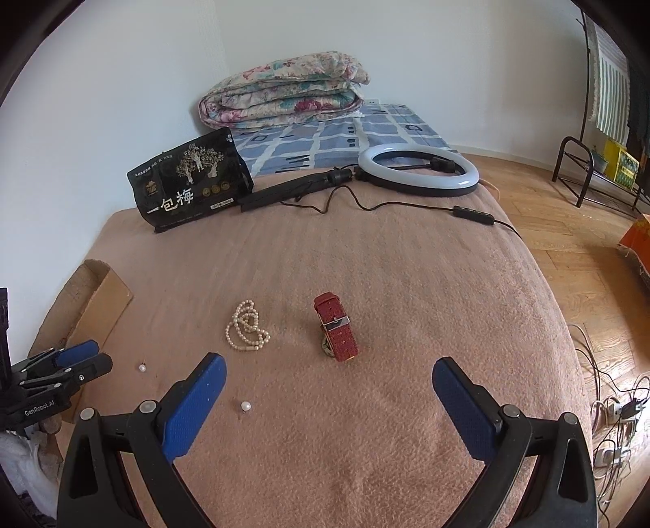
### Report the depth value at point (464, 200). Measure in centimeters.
36.8 cm.

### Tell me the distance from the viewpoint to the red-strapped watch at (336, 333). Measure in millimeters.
That's 185 mm.

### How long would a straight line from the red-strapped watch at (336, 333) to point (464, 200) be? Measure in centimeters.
It's about 34.4 cm.

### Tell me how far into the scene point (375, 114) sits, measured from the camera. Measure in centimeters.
I'd say 94.5 cm.

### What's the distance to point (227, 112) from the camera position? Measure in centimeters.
85.0 cm.

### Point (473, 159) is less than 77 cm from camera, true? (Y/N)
N

